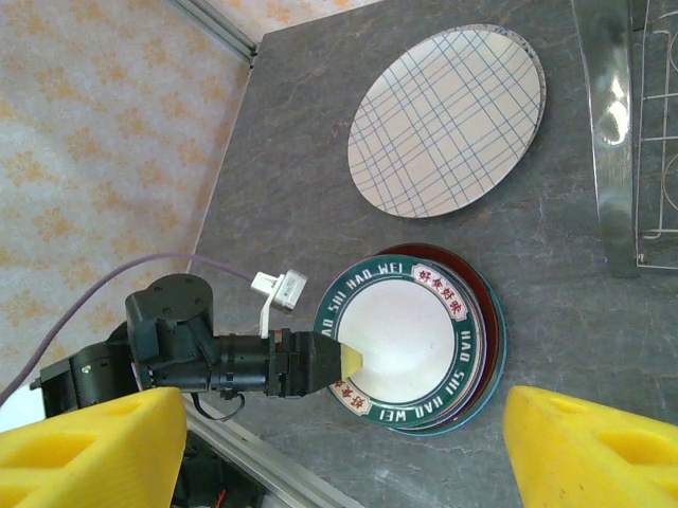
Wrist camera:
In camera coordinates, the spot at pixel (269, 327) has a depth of 63.0 cm.
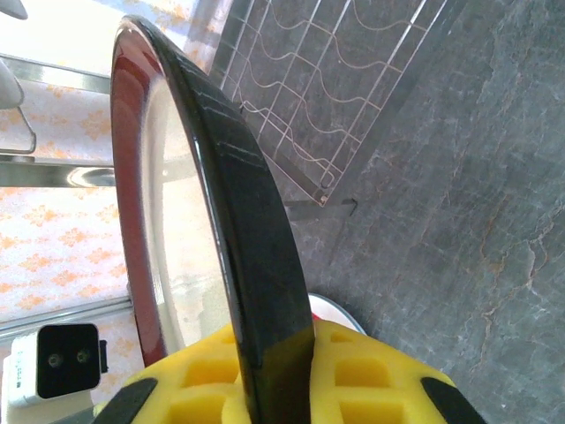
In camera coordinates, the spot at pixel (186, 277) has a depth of 19.4 cm.
